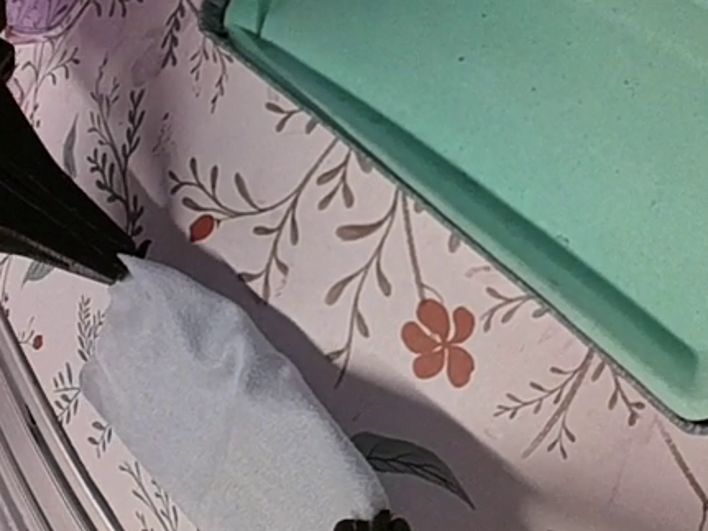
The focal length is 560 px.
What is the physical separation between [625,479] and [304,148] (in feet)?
0.349

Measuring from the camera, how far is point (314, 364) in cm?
13.2

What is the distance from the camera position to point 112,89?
19.1 centimetres

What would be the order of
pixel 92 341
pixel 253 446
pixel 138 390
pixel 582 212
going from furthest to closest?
1. pixel 92 341
2. pixel 138 390
3. pixel 253 446
4. pixel 582 212

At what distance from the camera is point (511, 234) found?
10.1 centimetres

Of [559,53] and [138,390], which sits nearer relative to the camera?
[559,53]

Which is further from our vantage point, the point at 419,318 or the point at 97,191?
the point at 97,191

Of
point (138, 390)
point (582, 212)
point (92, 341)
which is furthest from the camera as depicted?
point (92, 341)

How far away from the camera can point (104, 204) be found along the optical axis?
184 millimetres

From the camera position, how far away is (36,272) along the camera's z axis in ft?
0.674

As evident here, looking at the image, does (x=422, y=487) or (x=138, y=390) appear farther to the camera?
(x=138, y=390)

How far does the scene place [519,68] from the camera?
4.37 inches

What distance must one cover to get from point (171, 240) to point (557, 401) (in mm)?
117

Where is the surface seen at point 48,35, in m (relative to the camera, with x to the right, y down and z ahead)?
(-0.151, -0.112, 0.232)

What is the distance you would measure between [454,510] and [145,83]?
0.165 m

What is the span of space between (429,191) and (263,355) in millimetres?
57

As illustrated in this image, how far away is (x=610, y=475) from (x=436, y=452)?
0.037 metres

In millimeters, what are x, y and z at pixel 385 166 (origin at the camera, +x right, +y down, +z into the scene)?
(6, -20, 110)

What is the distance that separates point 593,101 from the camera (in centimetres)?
10.2

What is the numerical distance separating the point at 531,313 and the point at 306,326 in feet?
0.178

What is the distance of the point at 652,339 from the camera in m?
0.090

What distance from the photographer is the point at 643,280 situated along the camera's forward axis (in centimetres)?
9.4

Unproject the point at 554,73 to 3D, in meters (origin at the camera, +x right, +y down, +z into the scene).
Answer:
(0.042, -0.040, 0.107)
